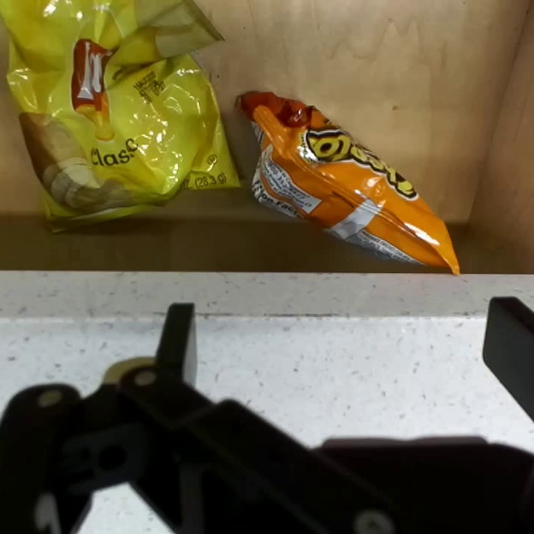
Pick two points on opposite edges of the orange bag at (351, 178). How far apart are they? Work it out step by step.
Real size ≈ 4.2 cm
Edge pixels: (328, 231), (365, 148)
Size in the image = √((365 − 328)² + (231 − 148)²) = 91 px
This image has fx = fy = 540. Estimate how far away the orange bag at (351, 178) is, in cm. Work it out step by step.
Depth = focal length × real size ÷ size in the image = 540 × 4.2 ÷ 91 = 24.9 cm
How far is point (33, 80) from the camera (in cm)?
26.8
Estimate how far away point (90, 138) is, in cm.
27.6
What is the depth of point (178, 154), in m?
0.296
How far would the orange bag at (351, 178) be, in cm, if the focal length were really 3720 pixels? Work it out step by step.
Depth = focal length × real size ÷ size in the image = 3720 × 4.2 ÷ 91 = 171.7 cm
